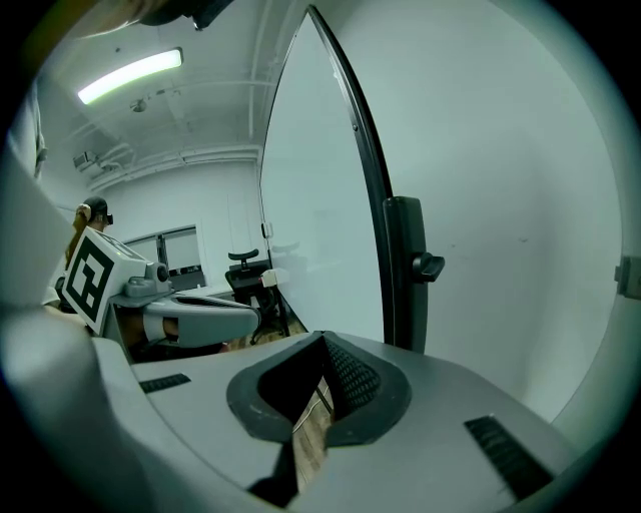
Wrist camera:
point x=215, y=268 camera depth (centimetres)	220.5
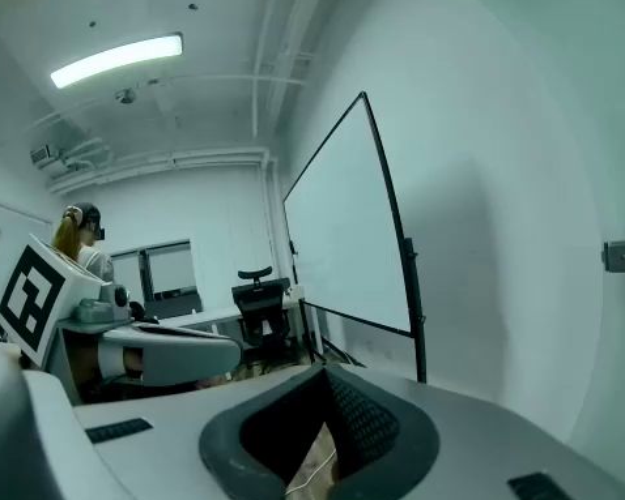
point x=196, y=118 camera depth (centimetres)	256.2
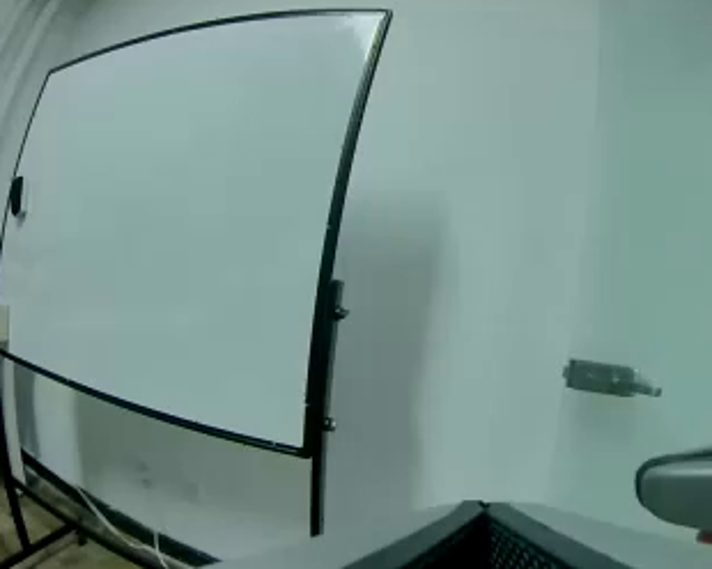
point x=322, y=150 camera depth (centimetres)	66.0
